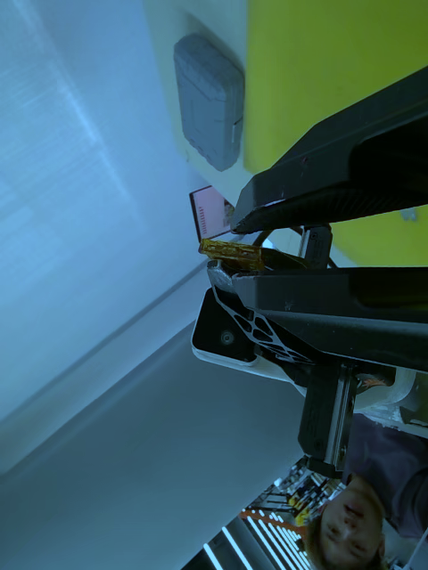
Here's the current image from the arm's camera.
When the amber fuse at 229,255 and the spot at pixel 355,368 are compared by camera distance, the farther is the spot at pixel 355,368.
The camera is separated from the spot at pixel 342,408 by 0.133 m.
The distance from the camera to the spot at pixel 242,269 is 0.110 m.
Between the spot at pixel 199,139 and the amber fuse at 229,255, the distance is 0.632 m.
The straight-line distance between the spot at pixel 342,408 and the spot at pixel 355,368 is 0.016 m.
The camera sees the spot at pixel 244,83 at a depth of 0.516 m.
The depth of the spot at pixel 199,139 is 0.677 m.
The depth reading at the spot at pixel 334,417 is 0.134 m.
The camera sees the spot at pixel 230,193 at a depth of 0.811 m.
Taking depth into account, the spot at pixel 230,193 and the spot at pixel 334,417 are 0.724 m apart.
